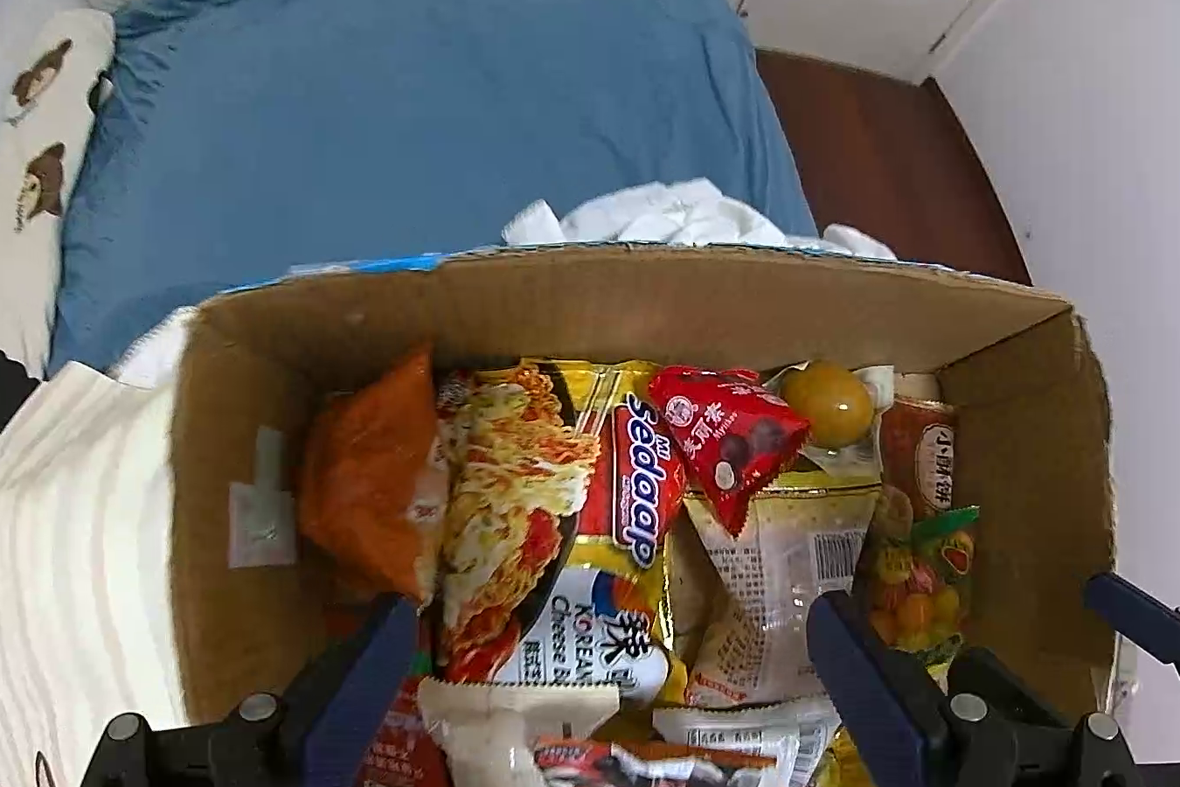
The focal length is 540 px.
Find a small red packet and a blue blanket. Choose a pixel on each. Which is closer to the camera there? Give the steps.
Small red packet: at (729, 442), depth ≈ 18.2 cm
Blue blanket: at (432, 114), depth ≈ 63.2 cm
Depths: 18.2 < 63.2
Answer: small red packet
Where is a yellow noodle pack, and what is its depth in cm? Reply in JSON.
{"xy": [598, 516], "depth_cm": 18.9}
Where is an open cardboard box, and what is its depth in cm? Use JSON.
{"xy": [327, 341], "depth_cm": 16.3}
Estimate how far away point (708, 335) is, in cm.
19.2
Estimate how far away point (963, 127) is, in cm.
136.8
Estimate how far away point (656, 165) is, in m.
0.649
